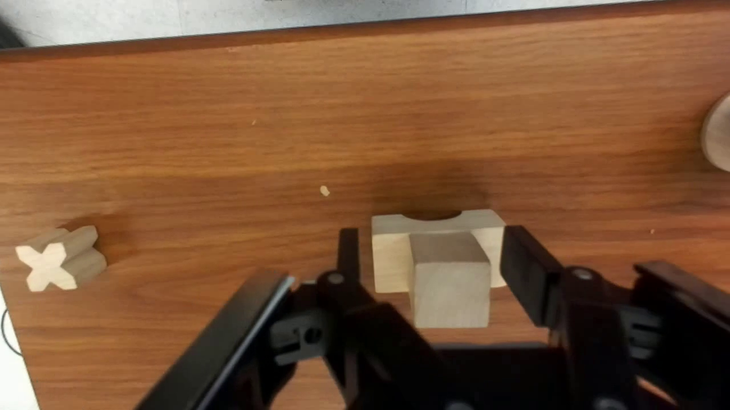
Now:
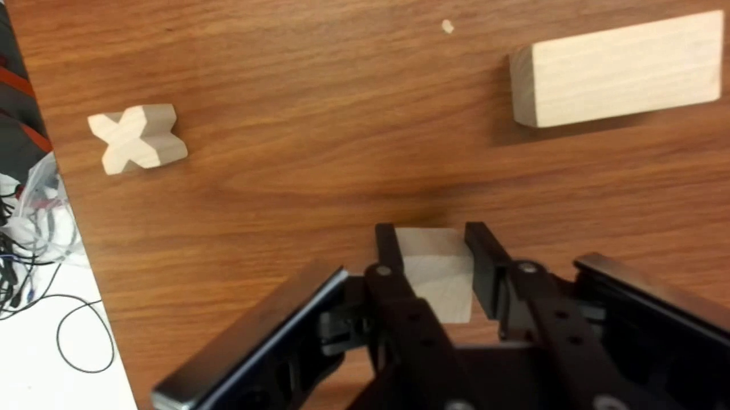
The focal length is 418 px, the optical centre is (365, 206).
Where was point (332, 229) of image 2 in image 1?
hidden
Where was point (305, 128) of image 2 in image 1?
[207, 255]
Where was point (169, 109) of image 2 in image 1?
[92, 230]
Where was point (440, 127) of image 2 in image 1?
[317, 264]
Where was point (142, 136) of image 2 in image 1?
[62, 265]
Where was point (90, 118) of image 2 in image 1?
[18, 248]
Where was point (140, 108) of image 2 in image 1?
[61, 244]
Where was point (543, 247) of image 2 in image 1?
hidden
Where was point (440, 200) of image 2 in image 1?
hidden
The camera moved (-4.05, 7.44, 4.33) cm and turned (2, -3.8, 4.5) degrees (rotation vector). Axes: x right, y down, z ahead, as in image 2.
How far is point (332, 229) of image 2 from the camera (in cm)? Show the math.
Match in image 1: hidden, so can't triangulate
Depth by eye ~ 19.6 cm
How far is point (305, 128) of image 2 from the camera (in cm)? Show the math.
Match in image 1: (207, 255)
Lens distortion: small
Without the rotation = (207, 255) rotated by (-2, 3.8, -4.5) degrees = (242, 280)
Parallax in y = 280 - 128 = 152 px
Pixels from centre = 280 - 206 = 74 px
Depth = (focal length * move down - pixels from centre * move ahead) / parallax = (418 * 7.44 - 74 * 4.33) / 152 = (3109.92 - 320.42) / 152 = 2789.5 / 152 = 18.4 cm
